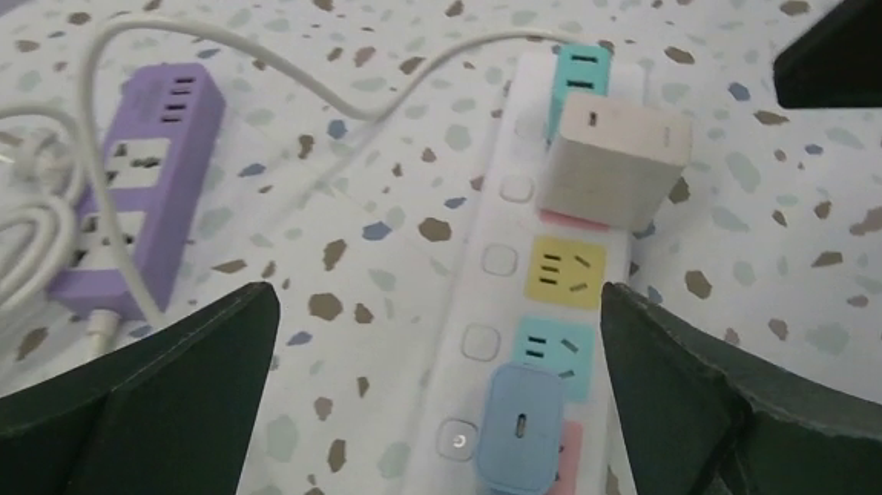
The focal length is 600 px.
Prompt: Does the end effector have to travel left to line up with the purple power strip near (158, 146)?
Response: yes

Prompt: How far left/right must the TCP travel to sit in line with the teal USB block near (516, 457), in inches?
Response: Seen from the wrist camera, the teal USB block near (516, 457) is offset from the fingertips by 0.9 in right.

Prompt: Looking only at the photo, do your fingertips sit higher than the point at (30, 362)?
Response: Yes.

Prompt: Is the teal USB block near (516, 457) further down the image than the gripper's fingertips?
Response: Yes.

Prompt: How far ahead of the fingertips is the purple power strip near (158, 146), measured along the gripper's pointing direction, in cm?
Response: The approach depth from the fingertips to the purple power strip near (158, 146) is about 16.5 cm.

